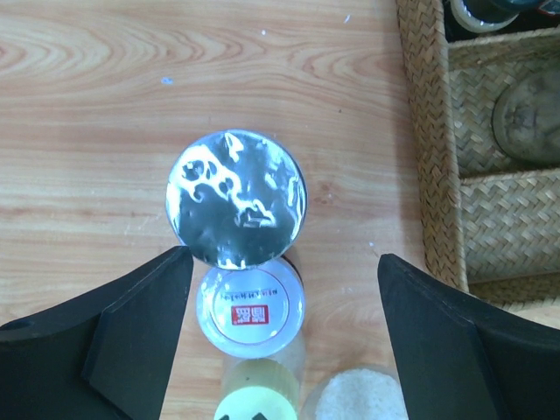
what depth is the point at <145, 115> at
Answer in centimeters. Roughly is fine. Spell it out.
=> Thirty centimetres
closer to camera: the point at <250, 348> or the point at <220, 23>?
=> The point at <250, 348>
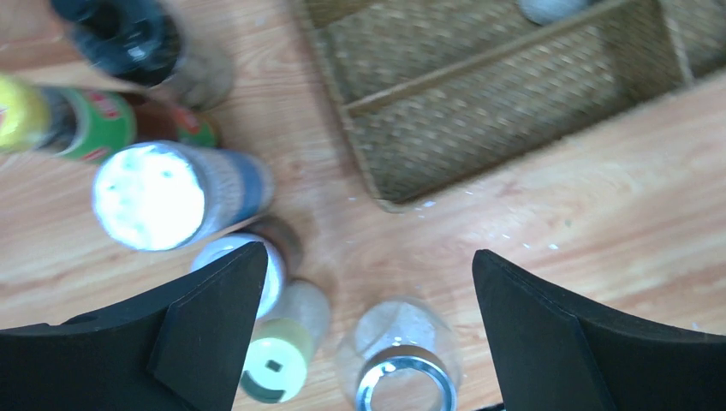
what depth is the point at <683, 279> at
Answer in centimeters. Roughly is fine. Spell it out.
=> Thirty-five centimetres
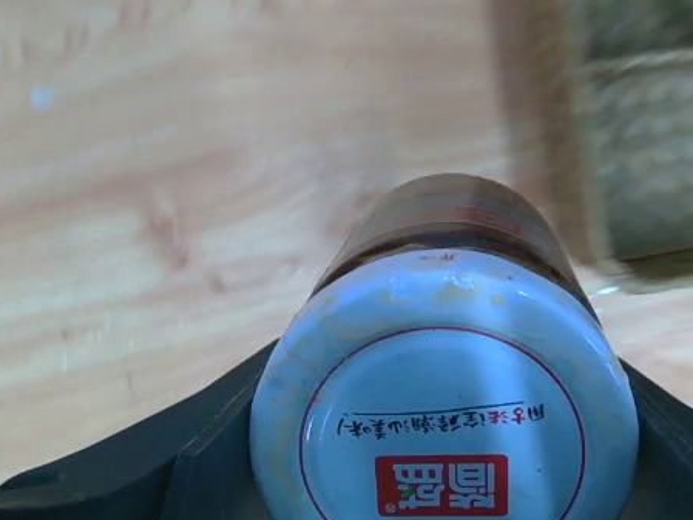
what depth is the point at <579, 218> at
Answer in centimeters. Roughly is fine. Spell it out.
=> Thirty centimetres
